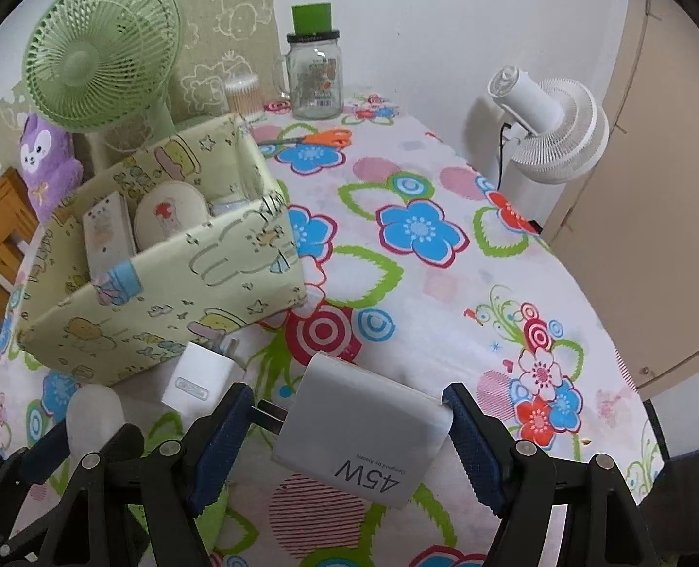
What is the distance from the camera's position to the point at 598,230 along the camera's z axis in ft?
2.791

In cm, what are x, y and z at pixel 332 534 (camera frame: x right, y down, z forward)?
(-1.0, 14.5, 12.9)

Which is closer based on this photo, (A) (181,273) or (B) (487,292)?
(A) (181,273)

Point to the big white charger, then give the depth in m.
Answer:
(365,433), 0.092 m

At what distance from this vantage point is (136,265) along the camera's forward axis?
119mm

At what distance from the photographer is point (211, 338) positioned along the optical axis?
194mm

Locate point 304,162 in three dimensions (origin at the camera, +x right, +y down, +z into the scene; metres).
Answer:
(-0.053, -0.144, 0.331)

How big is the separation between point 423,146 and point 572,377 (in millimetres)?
315

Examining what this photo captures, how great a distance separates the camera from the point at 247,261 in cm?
15.6

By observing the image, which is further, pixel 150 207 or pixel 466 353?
pixel 150 207

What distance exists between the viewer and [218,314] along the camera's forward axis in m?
0.177

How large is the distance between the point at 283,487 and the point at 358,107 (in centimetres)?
50.5

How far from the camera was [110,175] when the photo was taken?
189mm

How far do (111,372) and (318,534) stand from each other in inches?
7.11

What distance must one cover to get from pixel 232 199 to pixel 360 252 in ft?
0.452

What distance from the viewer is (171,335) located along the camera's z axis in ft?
0.553

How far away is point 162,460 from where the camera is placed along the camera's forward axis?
0.060m

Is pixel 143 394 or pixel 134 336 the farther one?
pixel 143 394
